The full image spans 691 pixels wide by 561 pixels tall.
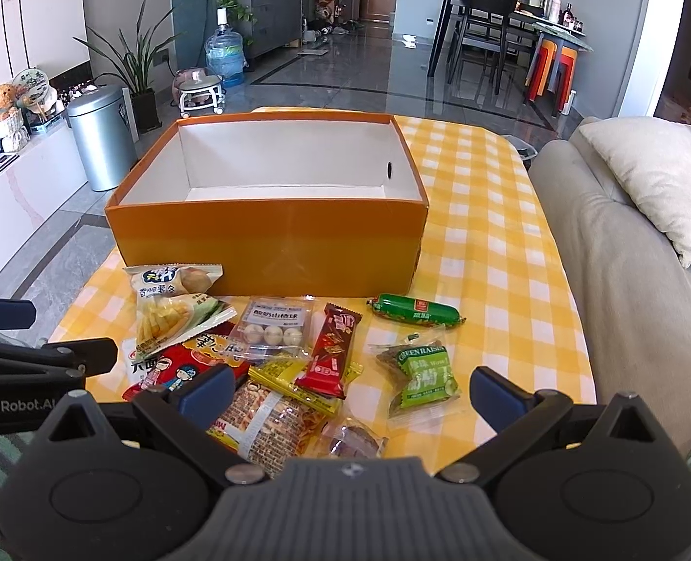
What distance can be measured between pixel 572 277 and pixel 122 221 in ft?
2.296

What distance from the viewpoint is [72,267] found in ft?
3.091

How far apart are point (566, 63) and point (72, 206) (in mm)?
3070

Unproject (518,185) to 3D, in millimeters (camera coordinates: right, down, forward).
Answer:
(296, -164, 565)

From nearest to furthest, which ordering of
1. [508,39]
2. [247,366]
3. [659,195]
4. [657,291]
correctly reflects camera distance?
[247,366] < [657,291] < [659,195] < [508,39]

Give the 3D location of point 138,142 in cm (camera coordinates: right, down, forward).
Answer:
(-105.9, -70.3, 156.2)

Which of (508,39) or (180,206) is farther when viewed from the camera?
(508,39)

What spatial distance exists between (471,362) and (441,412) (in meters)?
0.061

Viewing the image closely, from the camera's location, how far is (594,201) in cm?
61.5

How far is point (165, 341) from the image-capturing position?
0.285 meters

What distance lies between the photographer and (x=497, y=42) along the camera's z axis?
2.356m

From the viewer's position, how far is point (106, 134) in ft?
3.629

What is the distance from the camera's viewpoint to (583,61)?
2022 mm

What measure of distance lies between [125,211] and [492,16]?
3.458m

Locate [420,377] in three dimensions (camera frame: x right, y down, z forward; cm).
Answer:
(5.7, 7.4, 26.8)

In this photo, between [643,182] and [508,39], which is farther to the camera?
[508,39]

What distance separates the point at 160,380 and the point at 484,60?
3.985 m

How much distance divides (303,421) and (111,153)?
141.8cm

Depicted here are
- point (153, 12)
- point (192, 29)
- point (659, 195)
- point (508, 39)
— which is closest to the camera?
point (659, 195)

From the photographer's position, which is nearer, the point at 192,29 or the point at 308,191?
the point at 308,191

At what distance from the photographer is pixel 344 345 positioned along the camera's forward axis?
11.52 inches

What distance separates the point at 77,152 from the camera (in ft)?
3.889

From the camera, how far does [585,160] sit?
0.730m
